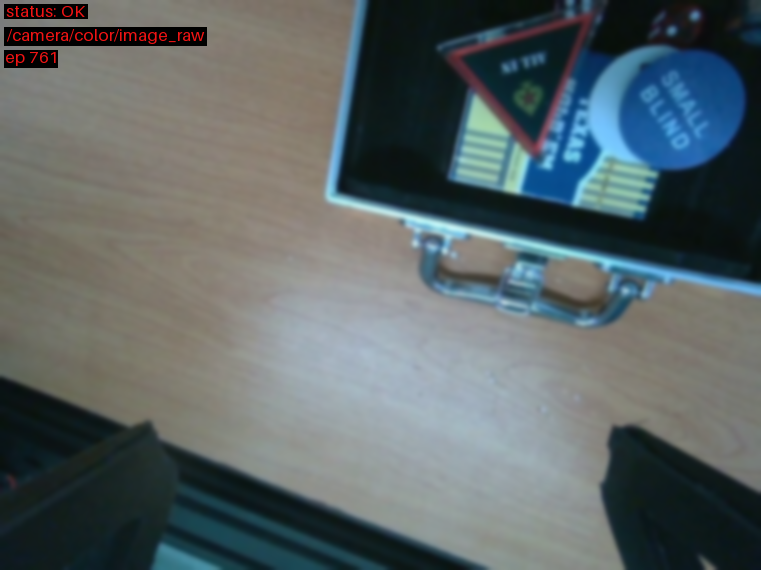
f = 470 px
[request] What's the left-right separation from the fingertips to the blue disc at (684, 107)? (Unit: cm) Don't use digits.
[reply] right by twelve centimetres
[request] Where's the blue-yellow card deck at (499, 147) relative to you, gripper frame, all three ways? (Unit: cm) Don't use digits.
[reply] right by five centimetres, then up by four centimetres, then forward by fifteen centimetres
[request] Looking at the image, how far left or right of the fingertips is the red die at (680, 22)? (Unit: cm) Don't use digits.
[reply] right by twelve centimetres
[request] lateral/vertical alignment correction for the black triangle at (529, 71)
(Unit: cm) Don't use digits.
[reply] right by six centimetres, then up by seven centimetres
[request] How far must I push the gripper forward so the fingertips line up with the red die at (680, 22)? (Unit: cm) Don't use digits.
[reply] fifteen centimetres
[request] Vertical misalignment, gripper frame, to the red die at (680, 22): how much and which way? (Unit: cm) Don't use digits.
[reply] up by nine centimetres
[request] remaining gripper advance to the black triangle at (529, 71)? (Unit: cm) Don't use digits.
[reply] fifteen centimetres
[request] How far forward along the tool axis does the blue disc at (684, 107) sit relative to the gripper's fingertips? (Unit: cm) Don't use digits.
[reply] thirteen centimetres
